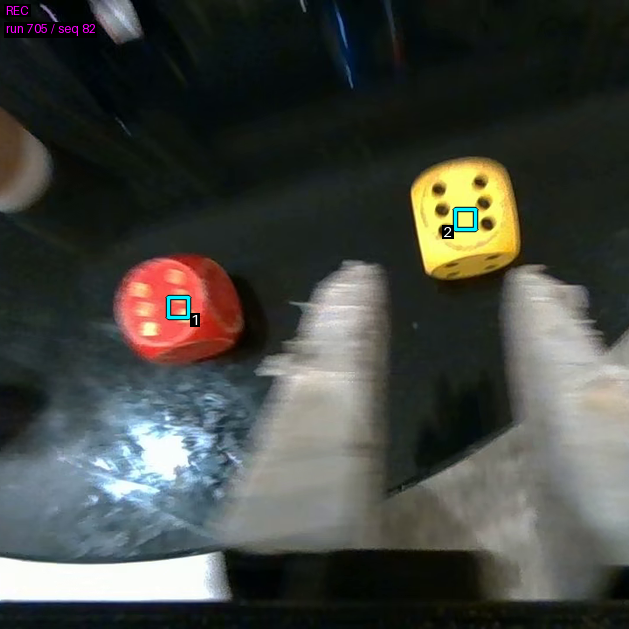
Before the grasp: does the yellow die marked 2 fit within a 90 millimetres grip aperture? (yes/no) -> Yes
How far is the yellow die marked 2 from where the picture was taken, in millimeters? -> 293
